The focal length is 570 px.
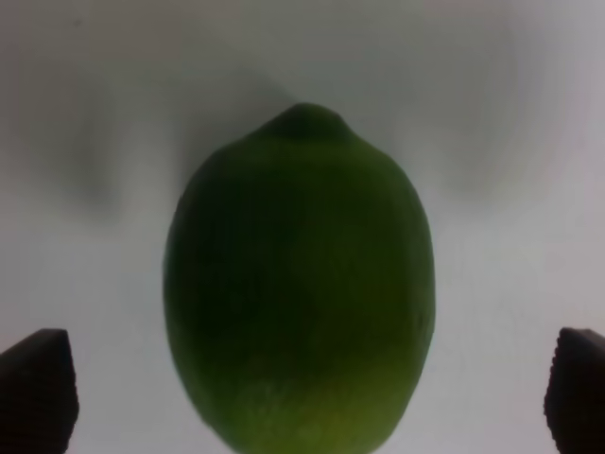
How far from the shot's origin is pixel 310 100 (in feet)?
0.496

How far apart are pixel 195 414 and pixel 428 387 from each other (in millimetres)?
68

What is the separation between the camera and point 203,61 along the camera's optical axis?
148mm

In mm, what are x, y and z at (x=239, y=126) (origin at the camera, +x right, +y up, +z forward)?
(-17, 27, 152)

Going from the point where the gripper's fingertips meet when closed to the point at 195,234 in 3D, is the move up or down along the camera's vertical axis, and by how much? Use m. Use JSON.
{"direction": "up", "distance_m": 0.029}

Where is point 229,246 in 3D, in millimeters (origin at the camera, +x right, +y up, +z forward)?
(-14, -3, 107)

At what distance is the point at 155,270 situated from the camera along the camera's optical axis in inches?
6.26

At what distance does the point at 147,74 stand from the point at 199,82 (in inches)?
0.52

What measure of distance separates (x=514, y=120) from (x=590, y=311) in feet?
0.197

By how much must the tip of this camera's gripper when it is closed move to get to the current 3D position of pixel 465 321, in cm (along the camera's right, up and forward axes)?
(4.4, 0.3, 4.6)

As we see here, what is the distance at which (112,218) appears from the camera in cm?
15.5

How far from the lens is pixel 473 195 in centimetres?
15.9

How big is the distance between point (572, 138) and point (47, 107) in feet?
0.455

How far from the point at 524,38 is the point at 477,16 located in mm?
14

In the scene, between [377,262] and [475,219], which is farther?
[475,219]

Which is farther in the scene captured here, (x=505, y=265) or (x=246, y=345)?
(x=505, y=265)

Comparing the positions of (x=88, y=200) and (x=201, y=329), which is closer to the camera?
(x=201, y=329)

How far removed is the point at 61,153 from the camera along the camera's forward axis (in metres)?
0.151

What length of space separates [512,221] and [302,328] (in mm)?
83

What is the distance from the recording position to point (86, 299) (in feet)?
0.524

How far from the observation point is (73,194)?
154 millimetres

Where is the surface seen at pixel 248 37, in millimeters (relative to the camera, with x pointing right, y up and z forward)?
(-14, 49, 148)

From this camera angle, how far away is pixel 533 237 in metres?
0.162

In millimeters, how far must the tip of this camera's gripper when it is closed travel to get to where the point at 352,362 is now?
14

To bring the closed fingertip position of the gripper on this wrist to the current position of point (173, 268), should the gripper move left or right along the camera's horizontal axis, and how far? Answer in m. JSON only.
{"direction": "left", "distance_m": 0.029}
